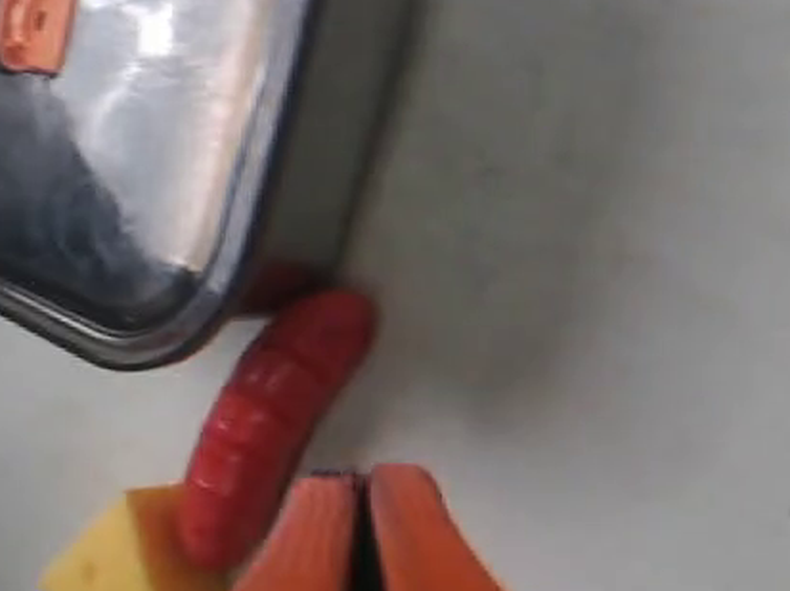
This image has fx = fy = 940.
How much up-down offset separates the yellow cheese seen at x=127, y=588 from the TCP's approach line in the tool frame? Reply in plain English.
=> Go 11.3 centimeters down.
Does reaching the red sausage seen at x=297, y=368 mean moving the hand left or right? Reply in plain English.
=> Left for the red sausage seen at x=297, y=368.
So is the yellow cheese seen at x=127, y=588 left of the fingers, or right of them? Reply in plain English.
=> Hmm, left.
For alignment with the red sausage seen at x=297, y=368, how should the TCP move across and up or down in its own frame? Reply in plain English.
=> Move 1.8 centimeters left and 4.3 centimeters down.
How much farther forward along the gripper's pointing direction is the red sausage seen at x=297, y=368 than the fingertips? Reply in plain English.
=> 14.0 centimeters from the fingertips.
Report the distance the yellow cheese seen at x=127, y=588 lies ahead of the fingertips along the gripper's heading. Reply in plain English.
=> 13.5 centimeters along the approach axis.
